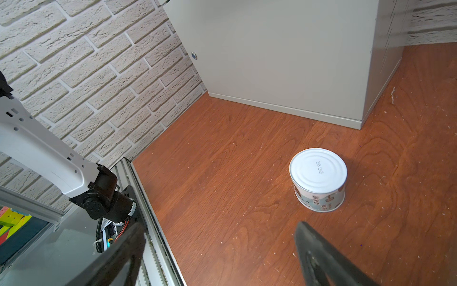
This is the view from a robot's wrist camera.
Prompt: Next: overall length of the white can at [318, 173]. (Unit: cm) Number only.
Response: 9.5

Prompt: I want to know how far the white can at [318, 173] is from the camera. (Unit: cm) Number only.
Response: 24.0

